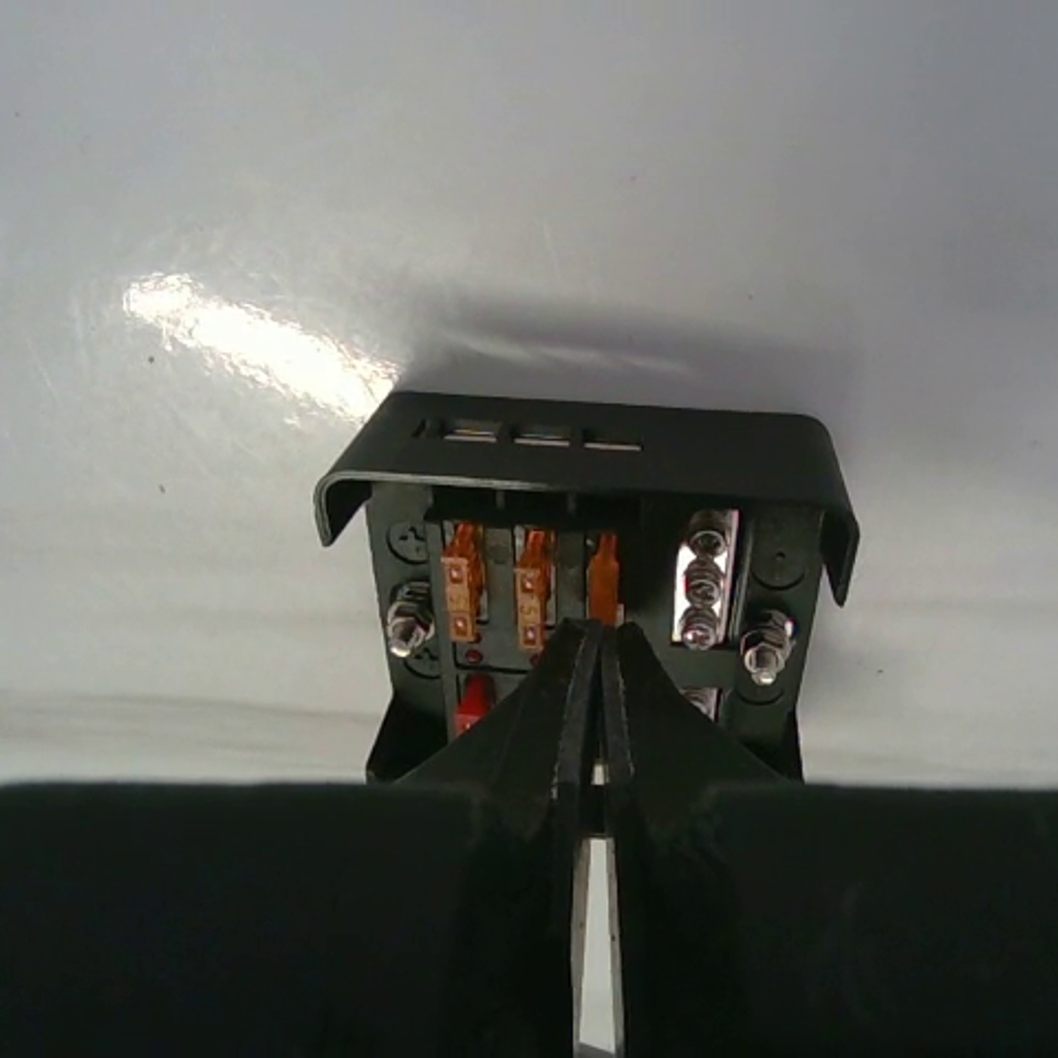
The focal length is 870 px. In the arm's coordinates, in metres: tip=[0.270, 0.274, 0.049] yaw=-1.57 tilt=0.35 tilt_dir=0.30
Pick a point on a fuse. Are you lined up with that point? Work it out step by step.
Fuse: at (463, 574)
Going straight down, the gripper lands at: (592, 596)
Error right in the image ≈ -0.022 m
Error up in the image ≈ 0.007 m
Image right, in the arm's axes = (cos(yaw), sin(yaw)) = (cos(-1.57), sin(-1.57)) = (0.001, -1.000)
Image up, in the arm's axes = (-sin(yaw), cos(yaw)) = (1.000, 0.001)
Move = error right * image right + error up * image up = -0.022 * (0.001, -1.000) + 0.007 * (1.000, 0.001) = (0.007, 0.022) m
Goal = tip + move = (0.270, 0.274) + (0.007, 0.022) = (0.277, 0.296) m
Distance to move = sqrt(0.007^2 + 0.022^2) = 0.023 m
Lined up (within 0.02 m)? 0.023 >= 0.02, so no
